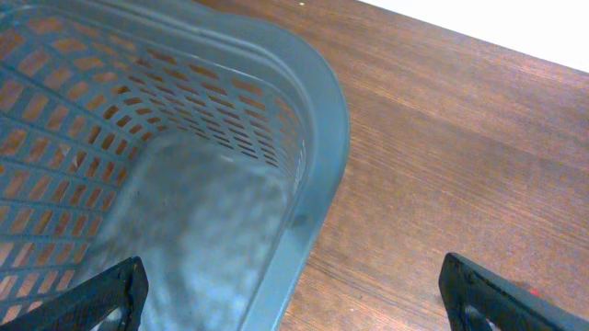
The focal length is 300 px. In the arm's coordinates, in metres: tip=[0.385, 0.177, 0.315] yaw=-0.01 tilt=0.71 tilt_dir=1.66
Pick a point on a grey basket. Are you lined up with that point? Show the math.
Grey basket: pixel (252, 74)
Going straight down, the gripper lands at: (300, 264)
Gap right in the picture ≈ -0.029 m
Gap up in the picture ≈ 0.105 m
Picture right, in the arm's axes = (cos(yaw), sin(yaw)) = (cos(-0.01), sin(-0.01)) = (1.000, -0.010)
Picture up, in the arm's axes = (-sin(yaw), cos(yaw)) = (0.010, 1.000)
Move = gap right * picture right + gap up * picture up = -0.029 * (1.000, -0.010) + 0.105 * (0.010, 1.000) = (-0.028, 0.105) m
Target = tip + move = (0.385, 0.177) + (-0.028, 0.105) = (0.357, 0.282) m
Distance to move = sqrt((-0.028)^2 + 0.105^2) = 0.109 m
Lined up (within 0.02 m)? 0.109 >= 0.02, so no
